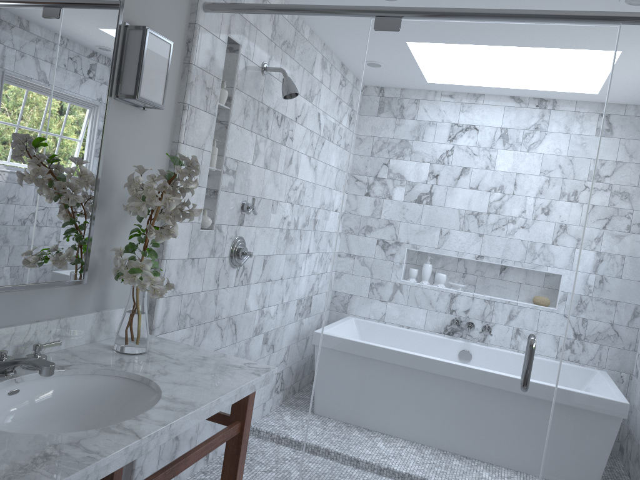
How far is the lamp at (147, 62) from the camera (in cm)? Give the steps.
Opposite edges: (148, 27), (138, 107)
Physical span ≈ 28.7 cm
Span in the image = √((148 - 138)² + (107 - 27)²) = 81 px
Focal length ≈ 550 px
Distance = focal length × physical span / span in the image = 550 × 28.7 / 81 = 194.9 cm
